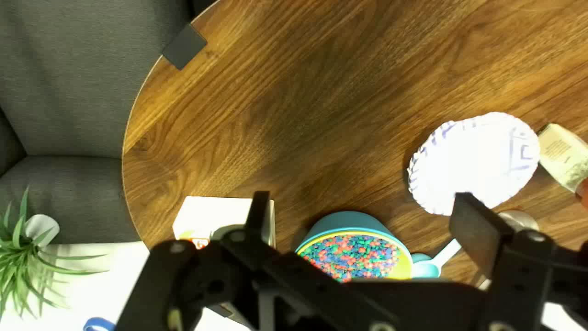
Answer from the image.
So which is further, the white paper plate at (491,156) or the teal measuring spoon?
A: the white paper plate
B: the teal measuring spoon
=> B
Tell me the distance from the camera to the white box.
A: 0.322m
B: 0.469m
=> B
